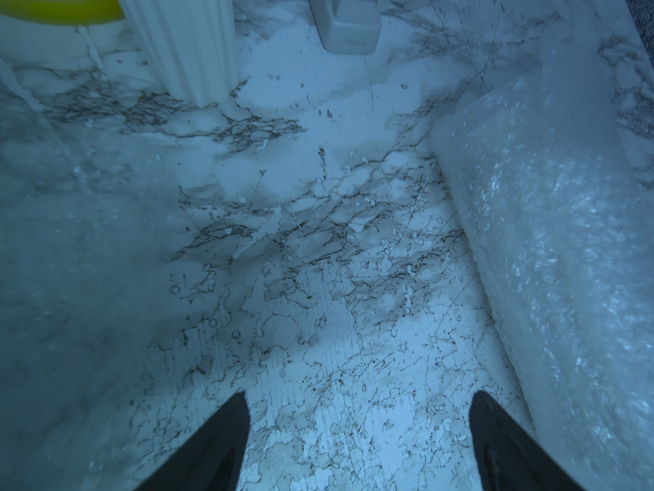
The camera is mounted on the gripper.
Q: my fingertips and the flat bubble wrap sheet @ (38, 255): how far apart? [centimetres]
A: Distance from the fingertips to the flat bubble wrap sheet @ (38, 255): 18.9 cm.
